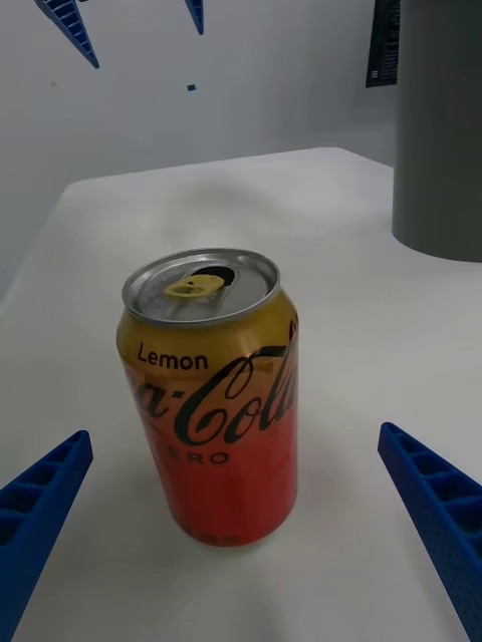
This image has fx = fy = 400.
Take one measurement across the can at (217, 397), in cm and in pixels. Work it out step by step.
Real size ≈ 6.1 cm
Edge pixels: (134, 397), (297, 397)
Apparent size = 297 - 134 = 163 px
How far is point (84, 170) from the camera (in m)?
1.50
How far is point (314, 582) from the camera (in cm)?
16.2
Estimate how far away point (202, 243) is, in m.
0.49
